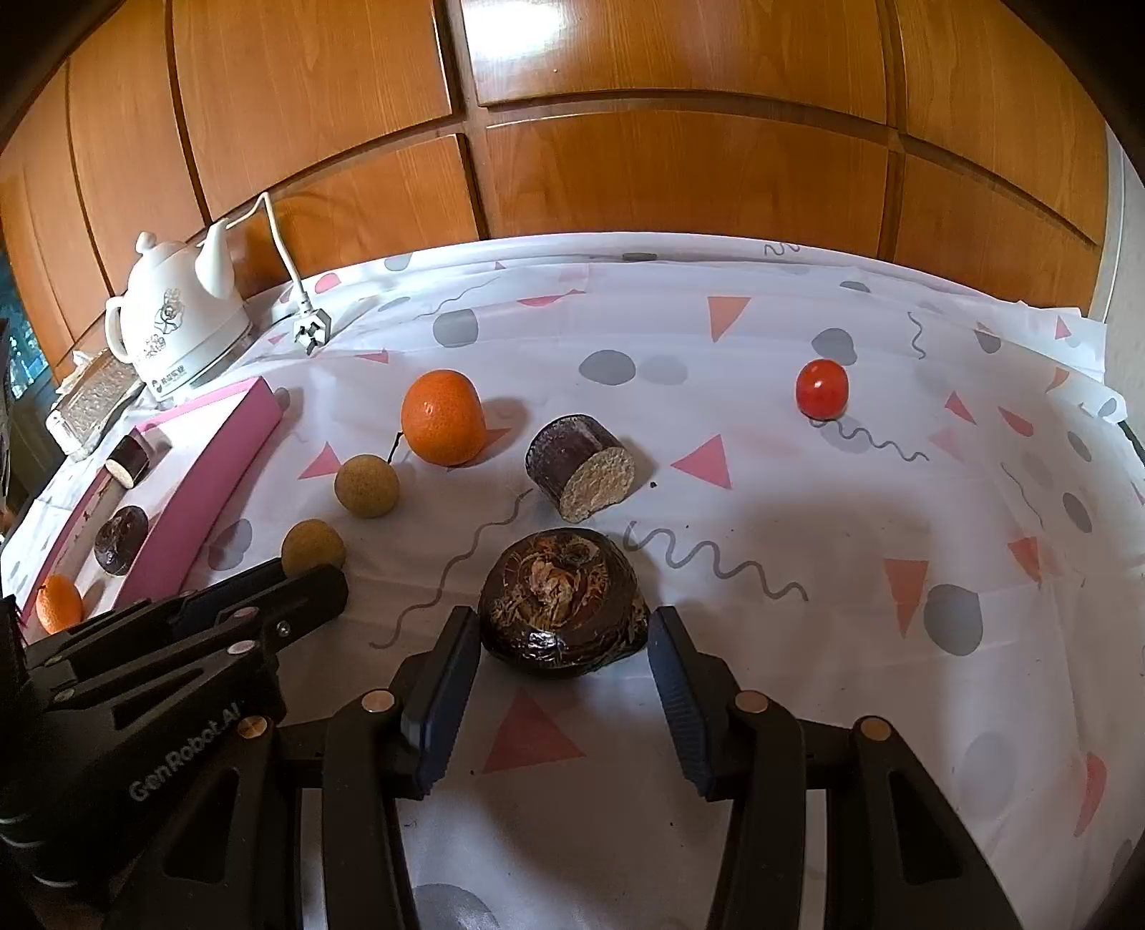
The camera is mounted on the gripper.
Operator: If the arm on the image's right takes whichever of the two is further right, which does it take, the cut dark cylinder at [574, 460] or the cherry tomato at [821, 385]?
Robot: the cherry tomato
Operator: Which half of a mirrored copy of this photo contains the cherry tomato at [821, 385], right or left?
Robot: left
